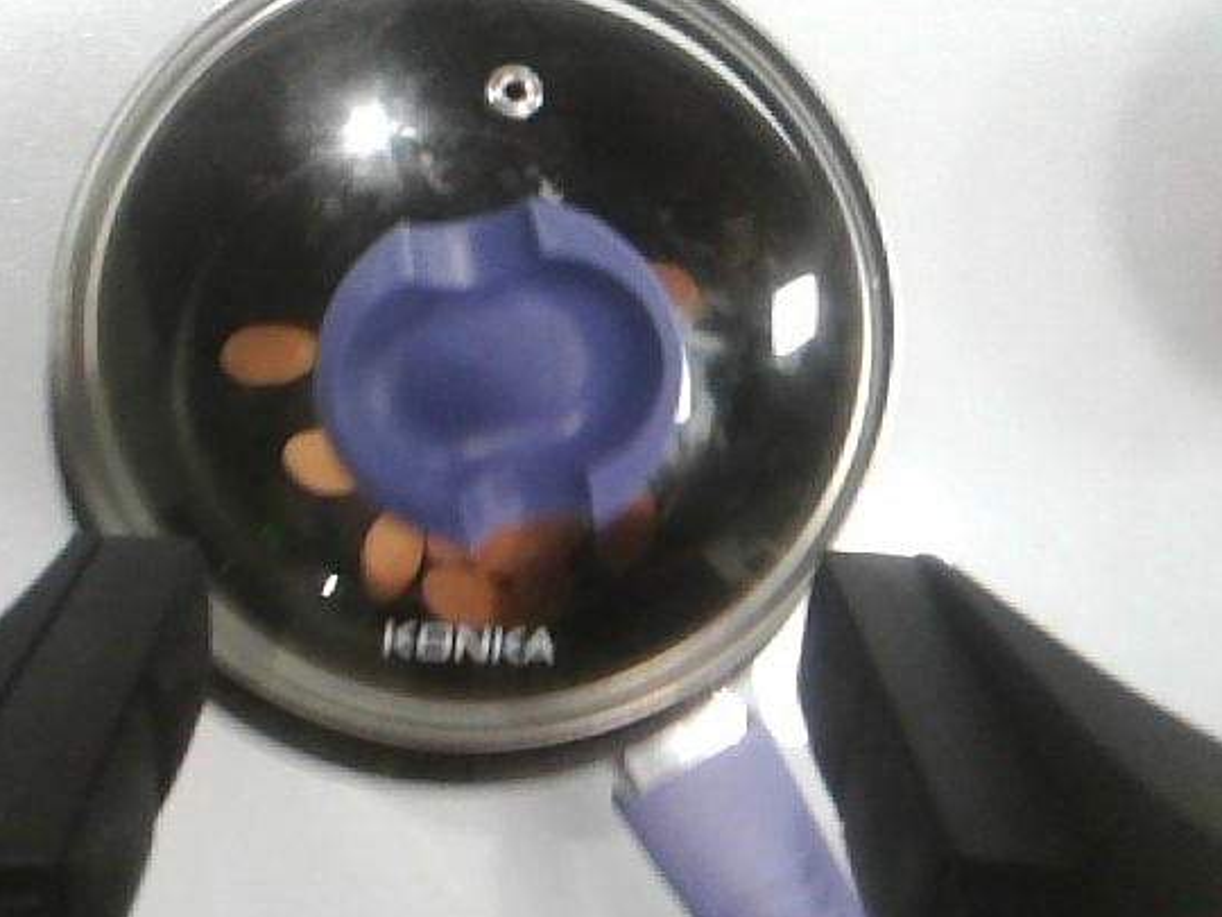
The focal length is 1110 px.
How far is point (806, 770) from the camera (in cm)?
32.3
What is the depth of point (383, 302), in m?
0.18
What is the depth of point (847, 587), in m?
0.10
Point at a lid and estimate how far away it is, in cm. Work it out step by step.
Location: (510, 555)
Opposite edges: (62, 291), (883, 386)
Apparent size = sqrt((883 - 62)**2 + (386 - 291)**2) = 826 px
Physical size ~ 16.7 cm
Distance = focal length * physical size / apparent size = 1110 * 16.7 / 826 = 22.4 cm
